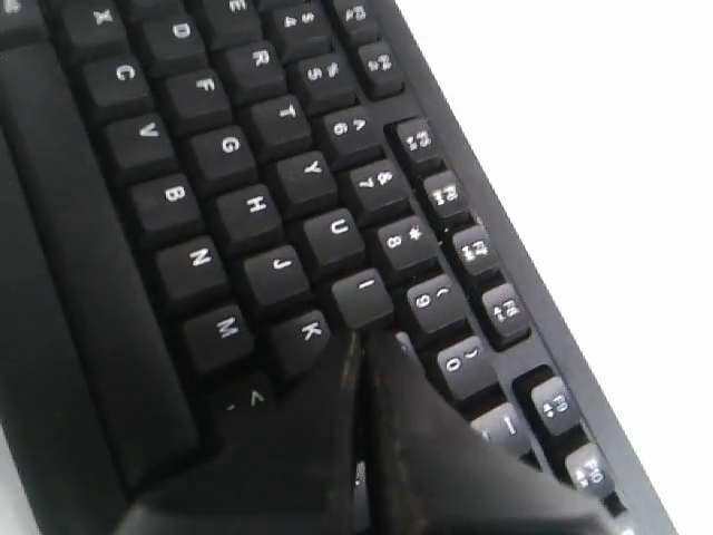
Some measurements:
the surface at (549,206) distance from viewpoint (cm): 20.7
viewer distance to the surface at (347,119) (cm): 16.7
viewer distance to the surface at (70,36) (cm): 15.3
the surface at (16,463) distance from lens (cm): 12.7
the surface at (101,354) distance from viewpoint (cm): 13.0
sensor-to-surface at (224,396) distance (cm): 13.3
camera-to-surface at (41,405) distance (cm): 12.7
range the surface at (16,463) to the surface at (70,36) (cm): 11.0
